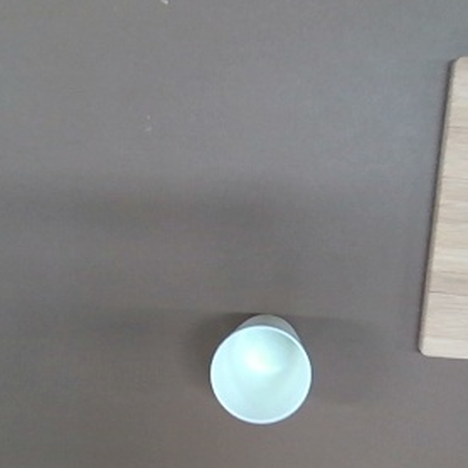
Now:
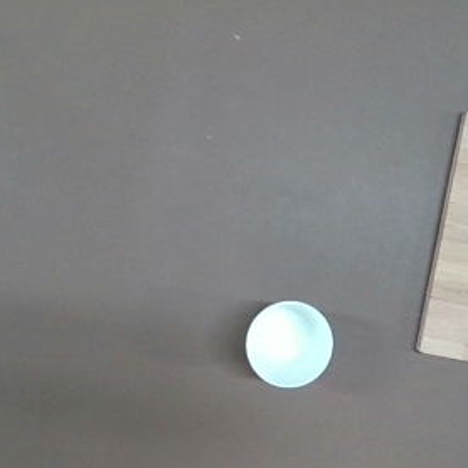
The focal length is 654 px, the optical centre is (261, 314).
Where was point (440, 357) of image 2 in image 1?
[446, 358]
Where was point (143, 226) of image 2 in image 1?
[88, 242]
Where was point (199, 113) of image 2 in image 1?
[132, 102]
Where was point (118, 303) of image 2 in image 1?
[74, 331]
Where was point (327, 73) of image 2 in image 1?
[279, 32]
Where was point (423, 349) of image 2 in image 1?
[425, 351]
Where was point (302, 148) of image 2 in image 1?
[259, 130]
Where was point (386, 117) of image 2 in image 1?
[357, 78]
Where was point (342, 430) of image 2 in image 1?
[341, 445]
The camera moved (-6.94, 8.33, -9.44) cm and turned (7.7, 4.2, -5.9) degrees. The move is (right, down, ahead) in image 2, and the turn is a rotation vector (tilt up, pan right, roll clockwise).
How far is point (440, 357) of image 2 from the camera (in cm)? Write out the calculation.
Same point in image 1: (446, 358)
Lens distortion: small
Without the rotation = (446, 358) rotated by (-7.7, -4.2, 5.9) degrees = (388, 462)
Parallax in y = 462 - 357 = 105 px
Pixels from centre = 462 - 314 = 148 px
Depth = (focal length × move down - pixels from centre × move ahead) / parallax = (654 × 8.33 - 148 × (-9.44)) / 105 = (5447.82 - (-1397.12)) / 105 = 6844.94 / 105 = 65.2 cm
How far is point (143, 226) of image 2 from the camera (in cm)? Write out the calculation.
Same point in image 1: (88, 242)
Lens distortion: small
Without the rotation = (88, 242) rotated by (-7.7, -4.2, 5.9) degrees = (41, 309)
Parallax in x = 41 - 143 = -102 px
Pixels from centre = 41 - 261 = -220 px
Depth = (focal length × move right - pixels from centre × move ahead) / parallax = (654 × (-6.94) - (-220) × (-9.44)) / (-102) = (-4538.76 - 2076.8) / (-102) = -6615.56 / (-102) = 64.9 cm
